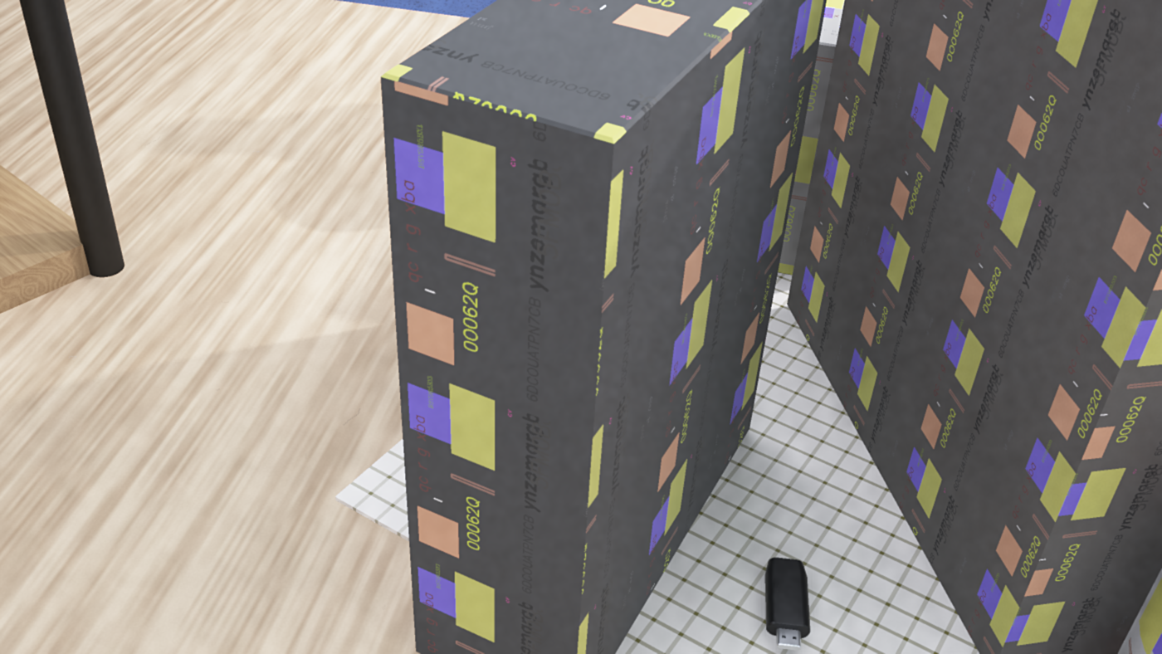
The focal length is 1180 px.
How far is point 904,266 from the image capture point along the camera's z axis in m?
0.441

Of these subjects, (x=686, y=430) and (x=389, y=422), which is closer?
(x=686, y=430)

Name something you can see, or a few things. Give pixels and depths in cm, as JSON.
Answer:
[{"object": "plug", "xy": [787, 602], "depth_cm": 41.5}]

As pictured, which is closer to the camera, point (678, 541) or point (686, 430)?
point (686, 430)

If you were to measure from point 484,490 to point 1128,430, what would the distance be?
18.4 centimetres

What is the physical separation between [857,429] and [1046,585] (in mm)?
130

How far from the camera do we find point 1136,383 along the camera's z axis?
32.5cm

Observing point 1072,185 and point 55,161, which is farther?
point 55,161

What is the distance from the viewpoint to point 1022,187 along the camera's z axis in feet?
1.177

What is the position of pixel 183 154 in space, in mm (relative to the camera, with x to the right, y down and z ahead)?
(-221, -96, 657)

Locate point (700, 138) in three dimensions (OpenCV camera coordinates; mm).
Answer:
(31, -49, 305)

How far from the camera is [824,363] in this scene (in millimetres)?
526

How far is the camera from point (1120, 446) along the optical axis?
340mm

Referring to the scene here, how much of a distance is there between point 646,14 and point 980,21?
132mm

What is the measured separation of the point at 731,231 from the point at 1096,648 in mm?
195

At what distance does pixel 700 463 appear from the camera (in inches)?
16.92

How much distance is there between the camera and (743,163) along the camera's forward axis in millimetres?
351

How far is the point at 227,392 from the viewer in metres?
0.502
